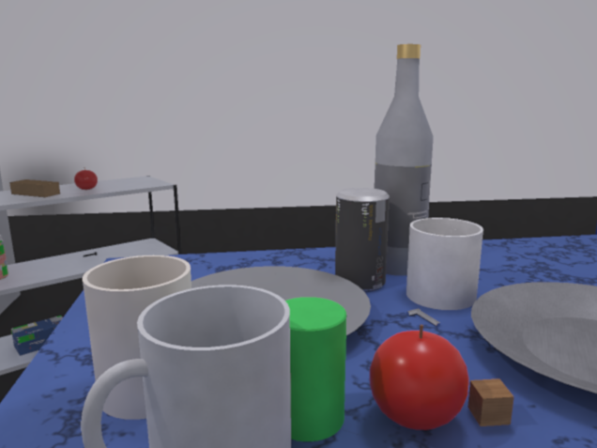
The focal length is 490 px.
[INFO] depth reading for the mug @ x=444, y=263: 55 centimetres
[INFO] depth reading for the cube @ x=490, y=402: 36 centimetres
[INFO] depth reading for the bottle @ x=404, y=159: 63 centimetres
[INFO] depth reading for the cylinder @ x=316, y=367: 34 centimetres
